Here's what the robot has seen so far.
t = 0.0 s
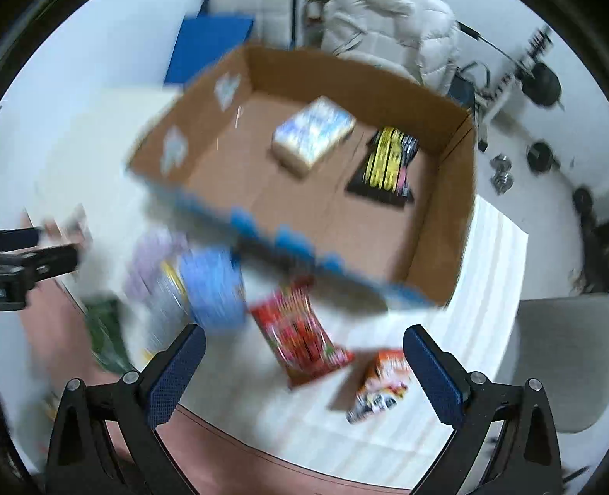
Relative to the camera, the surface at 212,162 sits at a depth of 0.297 meters.
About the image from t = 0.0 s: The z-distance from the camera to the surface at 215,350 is 0.250 meters.
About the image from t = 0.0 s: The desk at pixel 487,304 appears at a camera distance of 0.256 meters.
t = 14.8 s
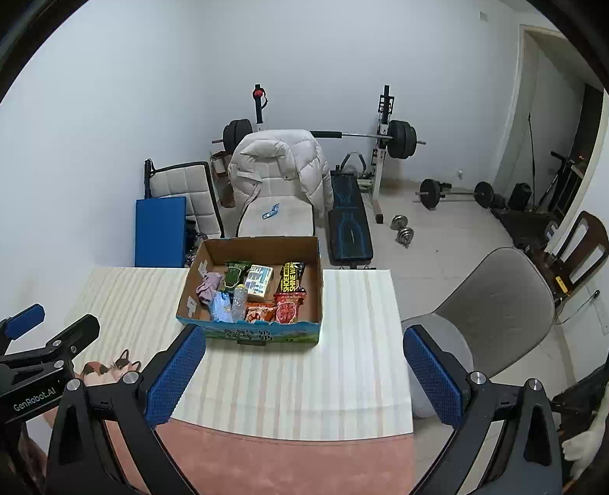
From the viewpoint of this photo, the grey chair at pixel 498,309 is 0.587 meters away.
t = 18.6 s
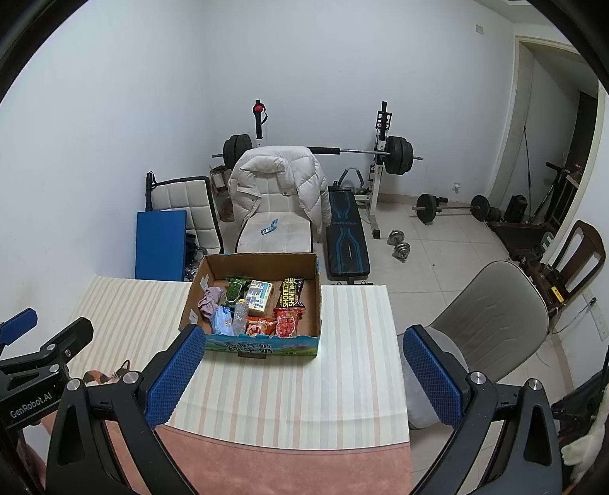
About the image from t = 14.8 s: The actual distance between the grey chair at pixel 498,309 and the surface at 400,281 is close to 0.891 meters.
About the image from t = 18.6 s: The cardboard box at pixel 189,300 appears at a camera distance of 0.542 meters.
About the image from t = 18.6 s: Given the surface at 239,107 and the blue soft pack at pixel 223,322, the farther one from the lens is the surface at 239,107.
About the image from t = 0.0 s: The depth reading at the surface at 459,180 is 0.202 meters.
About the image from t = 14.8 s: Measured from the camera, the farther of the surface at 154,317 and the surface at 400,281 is the surface at 400,281.
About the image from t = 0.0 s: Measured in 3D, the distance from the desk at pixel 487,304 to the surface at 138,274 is 0.476 meters.
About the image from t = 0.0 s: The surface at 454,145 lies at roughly 0.241 meters from the camera.
